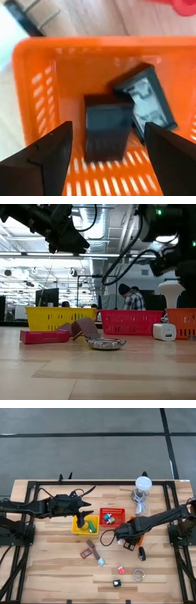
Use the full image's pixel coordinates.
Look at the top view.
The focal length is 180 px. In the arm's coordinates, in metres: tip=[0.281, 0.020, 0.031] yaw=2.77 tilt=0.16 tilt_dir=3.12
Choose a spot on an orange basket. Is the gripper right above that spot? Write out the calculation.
Orange basket: pixel (43, 65)
Spot straight below the gripper: (104, 118)
Error right in the picture ≈ -0.038 m
Error up in the picture ≈ 0.038 m
Picture right, in the arm's axes = (cos(yaw), sin(yaw)) = (cos(2.77), sin(2.77)) = (-0.932, 0.363)
Picture up, in the arm's axes = (-sin(yaw), cos(yaw)) = (-0.363, -0.932)
Move = error right × picture right + error up × picture up = -0.038 × (-0.932, 0.363) + 0.038 × (-0.363, -0.932) = (0.022, -0.049) m
Goal = tip + move = (0.281, 0.020) + (0.022, -0.049) = (0.303, -0.029) m
Length of the move = √(0.022² + (-0.049)²) = 0.054 m
Lined up (within 0.02 m)? 0.054 ≥ 0.02, so no
